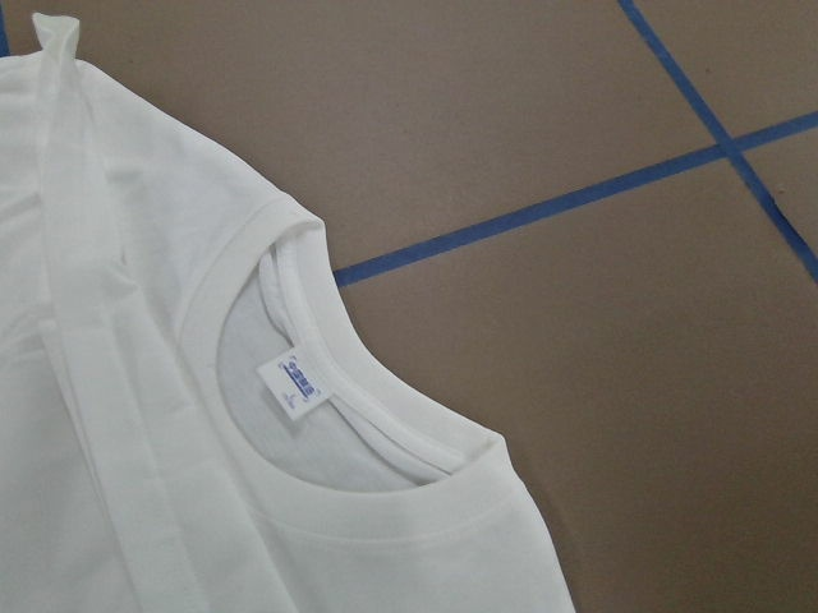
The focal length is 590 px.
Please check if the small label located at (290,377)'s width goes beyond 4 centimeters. no
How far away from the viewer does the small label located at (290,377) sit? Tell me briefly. The z-distance from the camera to the small label located at (290,377) is 287 millimeters.
